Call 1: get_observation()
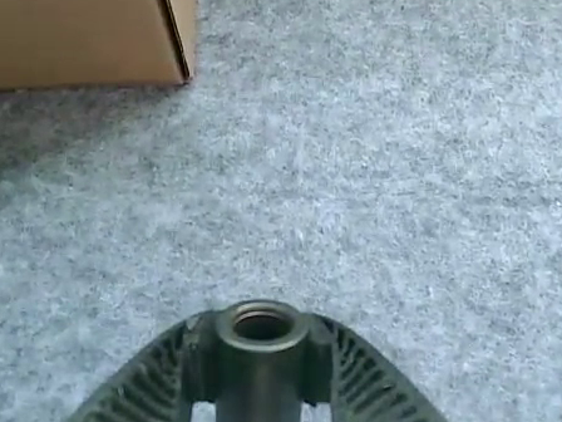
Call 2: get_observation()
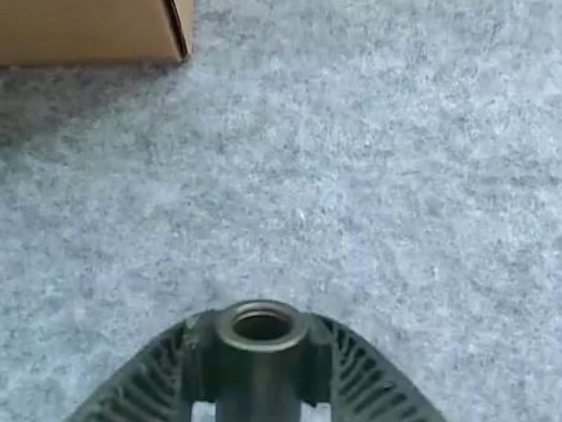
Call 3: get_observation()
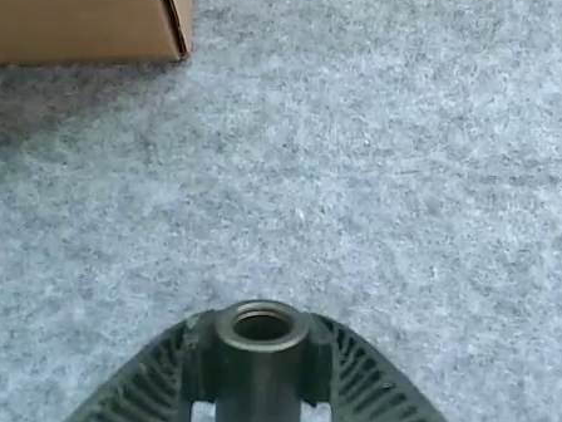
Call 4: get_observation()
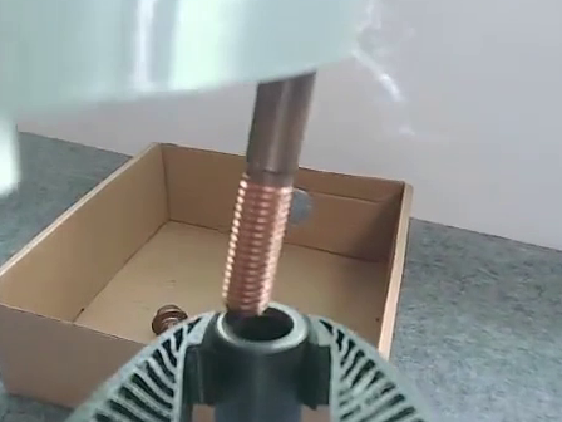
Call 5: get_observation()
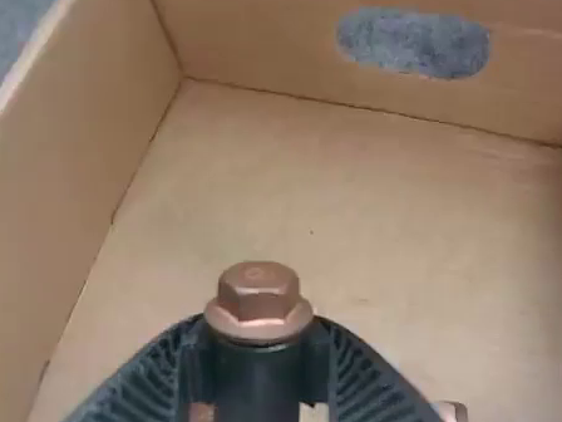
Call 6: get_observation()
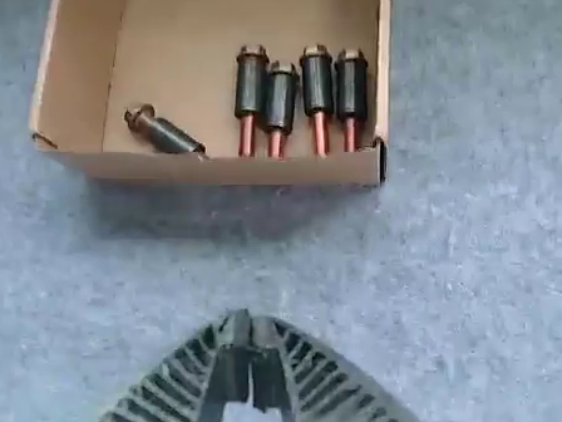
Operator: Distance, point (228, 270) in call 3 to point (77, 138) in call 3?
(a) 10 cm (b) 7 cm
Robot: b
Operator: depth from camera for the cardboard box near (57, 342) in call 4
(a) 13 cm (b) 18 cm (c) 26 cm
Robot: c
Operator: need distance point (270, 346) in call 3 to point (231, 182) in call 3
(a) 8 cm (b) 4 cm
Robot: a
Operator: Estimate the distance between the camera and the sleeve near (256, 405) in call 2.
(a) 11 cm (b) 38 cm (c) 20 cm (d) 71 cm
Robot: a
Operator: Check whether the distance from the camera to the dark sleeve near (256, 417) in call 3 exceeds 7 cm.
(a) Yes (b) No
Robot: a
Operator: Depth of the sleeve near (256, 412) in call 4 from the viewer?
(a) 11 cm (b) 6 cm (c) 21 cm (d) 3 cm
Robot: a
